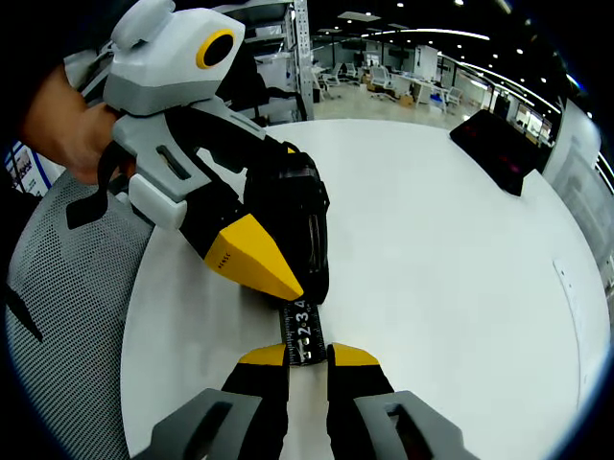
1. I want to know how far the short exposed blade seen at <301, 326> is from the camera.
The short exposed blade seen at <301, 326> has a depth from the camera of 4.4 in.
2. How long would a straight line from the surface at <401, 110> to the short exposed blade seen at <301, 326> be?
In the real scene, the surface at <401, 110> and the short exposed blade seen at <301, 326> are separated by 148.0 in, point to point.
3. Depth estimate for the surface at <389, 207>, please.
The surface at <389, 207> lies at roughly 8.1 in from the camera.
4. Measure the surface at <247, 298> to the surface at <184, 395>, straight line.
The surface at <184, 395> lies at a distance from the surface at <247, 298> of about 4.1 in.
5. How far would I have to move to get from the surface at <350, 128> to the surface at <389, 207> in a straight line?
Taking depth into account, the surface at <350, 128> and the surface at <389, 207> are 9.6 in apart.
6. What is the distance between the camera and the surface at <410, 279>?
The surface at <410, 279> appears at a camera distance of 6.1 in.
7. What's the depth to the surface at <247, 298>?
From where the picture was taken, the surface at <247, 298> is about 6.3 in away.
